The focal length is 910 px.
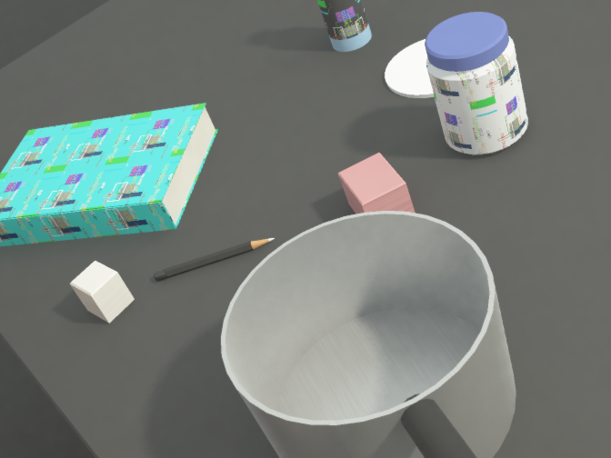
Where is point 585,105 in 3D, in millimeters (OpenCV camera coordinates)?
(238, -104, 771)

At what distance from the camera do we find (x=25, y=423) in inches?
65.26

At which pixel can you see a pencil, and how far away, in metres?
[209,259], 0.764 metres

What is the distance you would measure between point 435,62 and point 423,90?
0.137m

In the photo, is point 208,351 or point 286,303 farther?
point 208,351

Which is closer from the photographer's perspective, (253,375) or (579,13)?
(253,375)

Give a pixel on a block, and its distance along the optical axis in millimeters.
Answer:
[102, 291], 737 millimeters

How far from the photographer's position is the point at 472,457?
1.443 feet

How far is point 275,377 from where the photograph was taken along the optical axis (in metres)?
0.630

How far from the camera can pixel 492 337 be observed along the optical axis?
0.514 m

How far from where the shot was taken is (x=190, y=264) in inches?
30.14

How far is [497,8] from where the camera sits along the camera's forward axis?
92.8 centimetres

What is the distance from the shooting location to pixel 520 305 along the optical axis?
63.3 cm

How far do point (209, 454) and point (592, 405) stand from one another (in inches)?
9.99

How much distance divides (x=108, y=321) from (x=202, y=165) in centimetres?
20.1

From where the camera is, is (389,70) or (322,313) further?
(389,70)

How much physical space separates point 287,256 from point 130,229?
0.878 ft

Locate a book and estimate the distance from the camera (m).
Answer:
[97, 178], 0.860 m

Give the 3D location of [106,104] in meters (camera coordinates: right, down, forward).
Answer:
(-0.228, -0.144, 1.038)

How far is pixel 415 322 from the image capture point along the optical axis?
0.646 metres
